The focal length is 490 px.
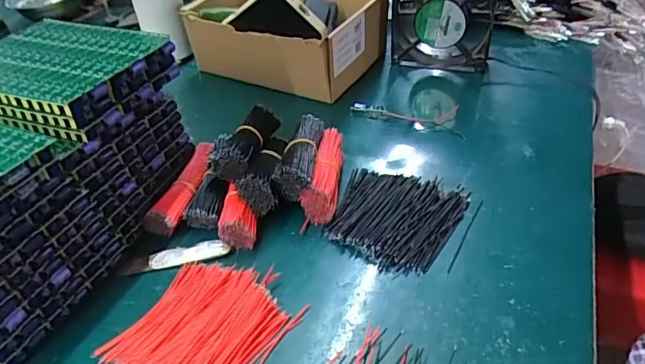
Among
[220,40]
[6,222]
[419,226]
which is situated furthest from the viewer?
[220,40]

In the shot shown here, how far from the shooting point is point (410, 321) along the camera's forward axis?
34.3 centimetres

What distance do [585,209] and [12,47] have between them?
19.67 inches

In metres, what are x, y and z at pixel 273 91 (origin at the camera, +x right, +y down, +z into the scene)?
(-0.062, -0.115, 0.625)

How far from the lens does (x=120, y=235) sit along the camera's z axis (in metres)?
0.41

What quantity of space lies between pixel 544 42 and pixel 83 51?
0.56 meters

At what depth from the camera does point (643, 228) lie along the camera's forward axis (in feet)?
2.05

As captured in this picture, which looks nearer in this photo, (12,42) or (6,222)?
(6,222)

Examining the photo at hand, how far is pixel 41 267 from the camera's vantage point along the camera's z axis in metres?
0.34

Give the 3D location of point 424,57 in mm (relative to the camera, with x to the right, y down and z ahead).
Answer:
(133, -162, 641)

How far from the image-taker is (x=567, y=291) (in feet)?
1.14

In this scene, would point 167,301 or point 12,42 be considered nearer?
point 167,301

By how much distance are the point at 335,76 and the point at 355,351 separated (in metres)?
0.34

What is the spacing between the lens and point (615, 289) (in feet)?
2.04

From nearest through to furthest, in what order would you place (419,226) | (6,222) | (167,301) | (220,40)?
(6,222) < (167,301) < (419,226) < (220,40)

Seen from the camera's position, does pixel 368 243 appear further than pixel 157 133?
No

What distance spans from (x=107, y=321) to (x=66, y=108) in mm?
156

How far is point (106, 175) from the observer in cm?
38.9

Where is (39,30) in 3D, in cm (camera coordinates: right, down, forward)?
(-25.2, -13.5, 43.9)

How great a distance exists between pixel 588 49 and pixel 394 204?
1.360 ft

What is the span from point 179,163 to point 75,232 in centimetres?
12.9

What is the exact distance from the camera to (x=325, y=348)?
33.2cm

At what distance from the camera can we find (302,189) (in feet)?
1.38
